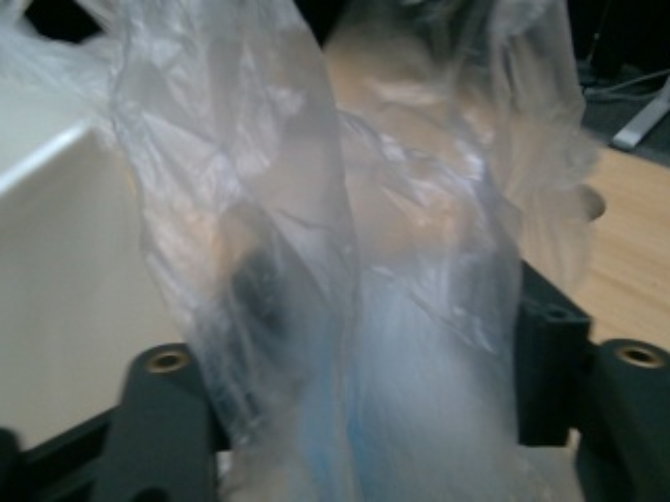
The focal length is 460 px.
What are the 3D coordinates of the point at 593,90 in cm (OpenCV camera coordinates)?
(101.1, -62.6, 176.4)

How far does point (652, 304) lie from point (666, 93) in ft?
5.827

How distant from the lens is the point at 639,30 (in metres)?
1.704

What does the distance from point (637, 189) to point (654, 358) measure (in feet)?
1.107

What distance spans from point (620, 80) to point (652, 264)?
73.15 inches

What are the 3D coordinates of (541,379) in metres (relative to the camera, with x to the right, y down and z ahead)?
(0.033, 0.021, 0.073)

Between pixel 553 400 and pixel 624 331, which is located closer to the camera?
pixel 553 400

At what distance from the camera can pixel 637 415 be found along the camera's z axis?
5.5cm

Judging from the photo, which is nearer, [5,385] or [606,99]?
[5,385]

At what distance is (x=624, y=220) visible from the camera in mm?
320

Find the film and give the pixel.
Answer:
[354, 275]

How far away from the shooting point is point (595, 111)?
1.656 m

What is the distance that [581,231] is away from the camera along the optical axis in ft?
1.005

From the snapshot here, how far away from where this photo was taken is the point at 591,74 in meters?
1.840

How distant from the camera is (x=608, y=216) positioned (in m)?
0.324

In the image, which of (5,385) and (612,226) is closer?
(5,385)

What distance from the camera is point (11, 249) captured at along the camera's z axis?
0.117m

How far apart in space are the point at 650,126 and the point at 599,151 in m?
1.472
